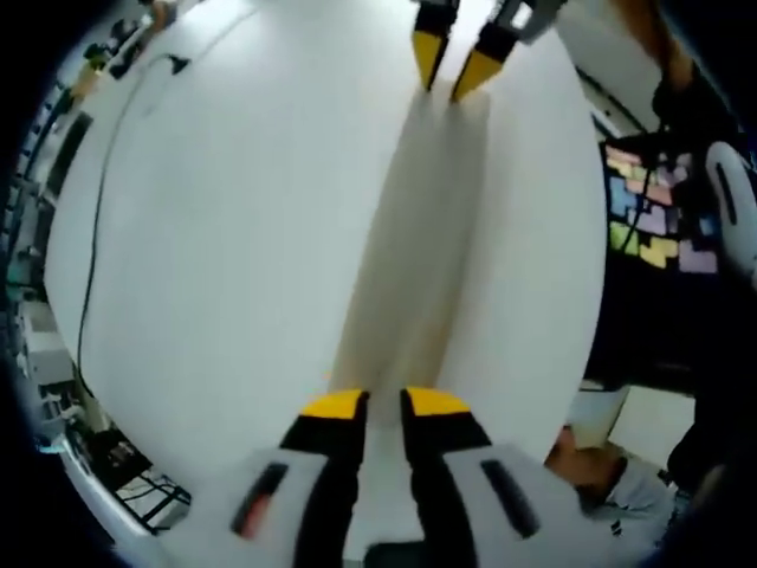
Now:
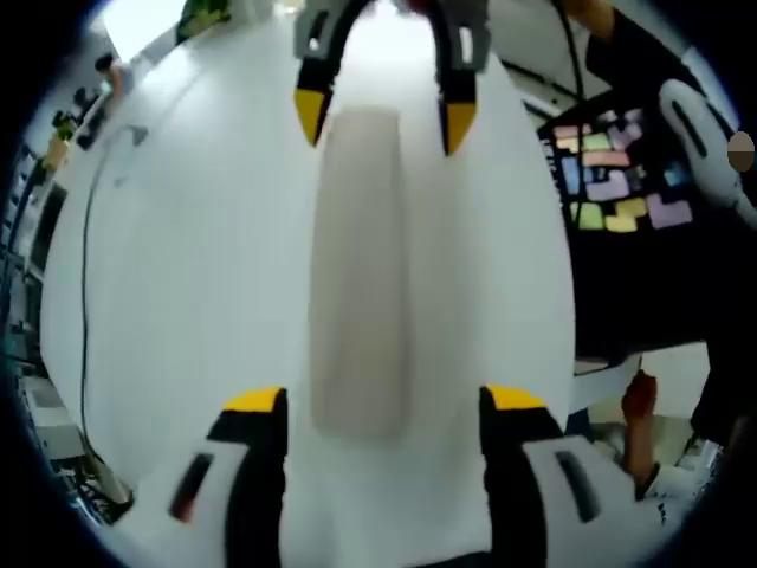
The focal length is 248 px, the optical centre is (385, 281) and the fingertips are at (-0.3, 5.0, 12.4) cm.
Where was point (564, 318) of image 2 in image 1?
[583, 337]
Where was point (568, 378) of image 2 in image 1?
[573, 394]
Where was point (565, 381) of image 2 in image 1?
[570, 397]
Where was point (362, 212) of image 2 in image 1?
[440, 188]
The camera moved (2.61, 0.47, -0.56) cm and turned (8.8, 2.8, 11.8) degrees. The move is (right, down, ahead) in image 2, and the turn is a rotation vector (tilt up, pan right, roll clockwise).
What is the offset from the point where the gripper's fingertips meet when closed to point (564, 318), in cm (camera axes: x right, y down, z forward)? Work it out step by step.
Match in image 1: (583, 337)
Lens distortion: too large to triangulate
Depth by eye ≈ 15.6 cm
Right of the camera ≈ 14.2 cm
Down from the camera ≈ 3.0 cm
From the fingertips = (right, down, depth) - fingertips = (14.2, 3.0, 15.6) - (-0.3, 5.0, 12.4) = (14.5, -2.0, 3.2) cm
Between the fingers? no
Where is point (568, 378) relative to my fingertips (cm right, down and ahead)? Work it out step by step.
Match in image 1: (573, 394)
Lens distortion: too large to triangulate
Depth by eye ≈ 14.5 cm
Right of the camera ≈ 14.5 cm
Down from the camera ≈ 7.7 cm
From the fingertips = (right, down, depth) - fingertips = (14.5, 7.7, 14.5) - (-0.3, 5.0, 12.4) = (14.8, 2.7, 2.1) cm
Between the fingers? no
